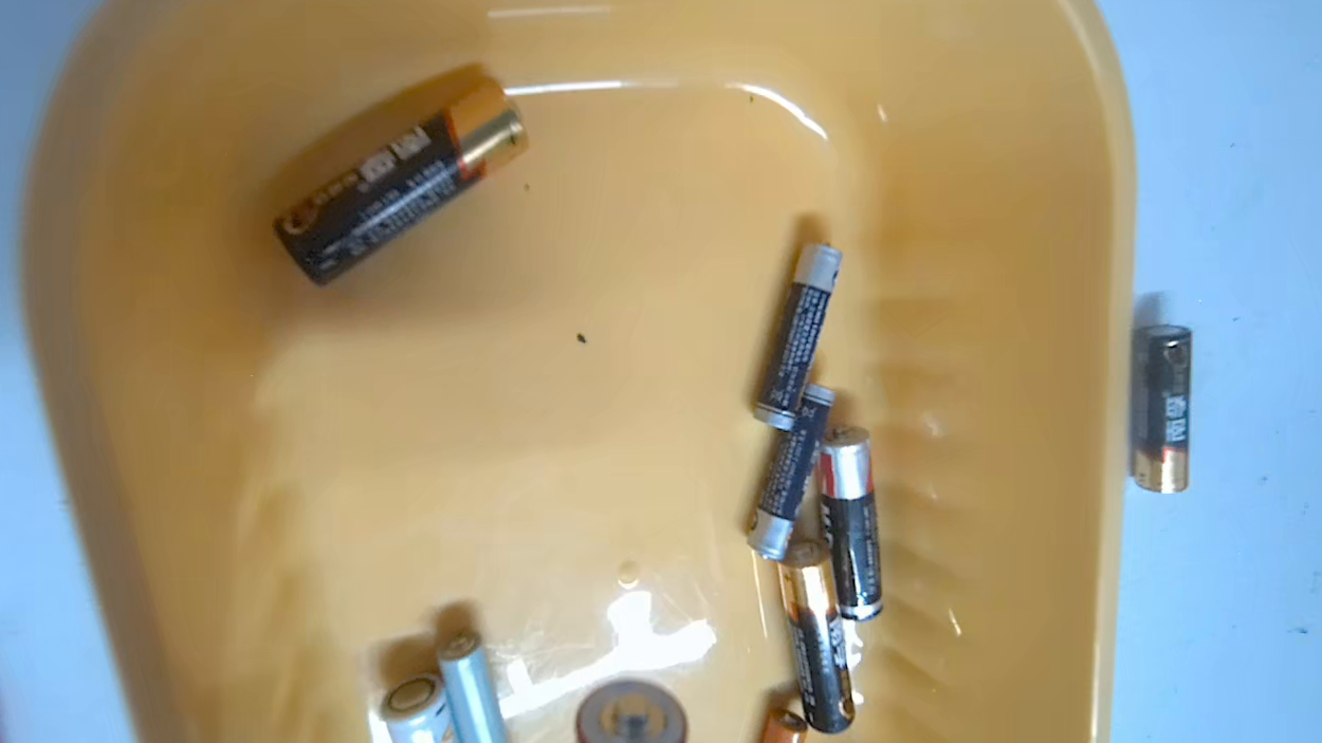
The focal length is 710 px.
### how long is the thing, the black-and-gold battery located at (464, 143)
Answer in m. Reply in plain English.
I'd put the black-and-gold battery located at (464, 143) at 0.048 meters.

